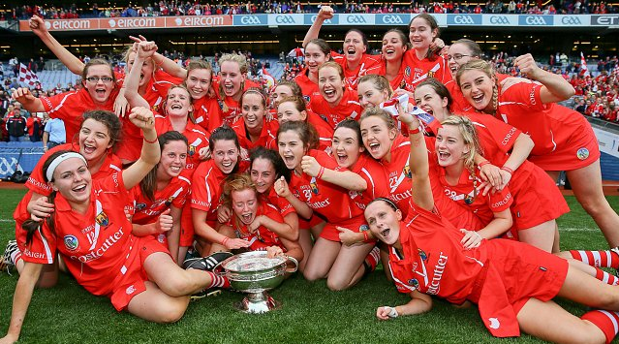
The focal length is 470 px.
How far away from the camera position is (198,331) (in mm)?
3207

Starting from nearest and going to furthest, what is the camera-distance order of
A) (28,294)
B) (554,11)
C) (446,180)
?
(28,294) < (446,180) < (554,11)

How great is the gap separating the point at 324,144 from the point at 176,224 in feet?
5.46

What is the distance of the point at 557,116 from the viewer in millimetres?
4031

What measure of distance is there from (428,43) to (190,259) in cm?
340

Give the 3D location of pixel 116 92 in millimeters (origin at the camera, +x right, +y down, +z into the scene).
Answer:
(-1953, -805, 4734)

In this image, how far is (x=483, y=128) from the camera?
368cm

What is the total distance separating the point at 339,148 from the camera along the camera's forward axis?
394 centimetres

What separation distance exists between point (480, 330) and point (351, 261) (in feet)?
4.23

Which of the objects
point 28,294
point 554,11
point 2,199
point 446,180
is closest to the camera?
point 28,294

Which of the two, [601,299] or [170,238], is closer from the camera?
[601,299]

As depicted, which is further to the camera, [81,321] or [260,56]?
[260,56]

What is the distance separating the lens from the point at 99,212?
336 centimetres

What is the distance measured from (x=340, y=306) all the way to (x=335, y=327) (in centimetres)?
42

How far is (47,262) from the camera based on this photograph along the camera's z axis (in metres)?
3.13

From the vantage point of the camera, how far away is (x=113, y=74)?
4719 mm

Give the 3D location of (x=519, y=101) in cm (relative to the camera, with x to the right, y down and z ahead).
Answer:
(171, -57, 379)

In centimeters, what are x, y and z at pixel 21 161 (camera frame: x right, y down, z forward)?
(-751, -28, 1220)

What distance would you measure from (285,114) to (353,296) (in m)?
1.80

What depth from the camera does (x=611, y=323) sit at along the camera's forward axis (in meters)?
3.03

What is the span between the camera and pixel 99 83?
4.52 m

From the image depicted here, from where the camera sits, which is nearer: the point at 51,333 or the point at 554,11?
the point at 51,333

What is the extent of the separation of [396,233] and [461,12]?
100ft
